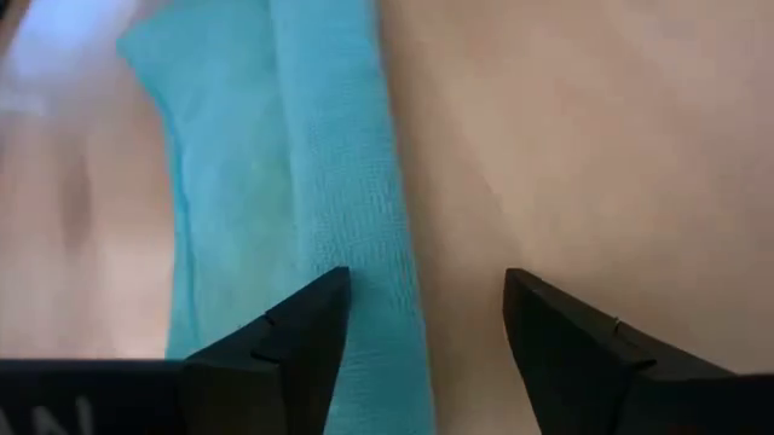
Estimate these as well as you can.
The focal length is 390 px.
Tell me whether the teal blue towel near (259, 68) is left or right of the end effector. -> Pretty sure it's left.
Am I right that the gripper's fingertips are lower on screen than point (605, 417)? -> No.
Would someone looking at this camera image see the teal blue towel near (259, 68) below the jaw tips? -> No.
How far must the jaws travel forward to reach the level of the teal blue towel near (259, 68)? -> Around 3.5 inches to go.
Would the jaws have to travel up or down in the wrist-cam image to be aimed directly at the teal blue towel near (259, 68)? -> That's a move up.
